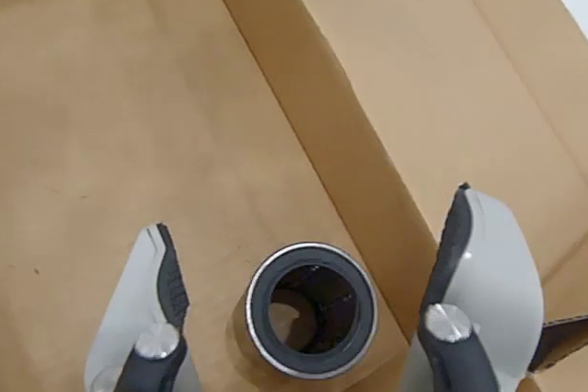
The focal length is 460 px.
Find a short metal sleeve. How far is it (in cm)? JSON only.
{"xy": [311, 321], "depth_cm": 23.0}
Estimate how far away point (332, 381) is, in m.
0.235
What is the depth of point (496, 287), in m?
0.095
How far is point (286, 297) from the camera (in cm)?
23.1
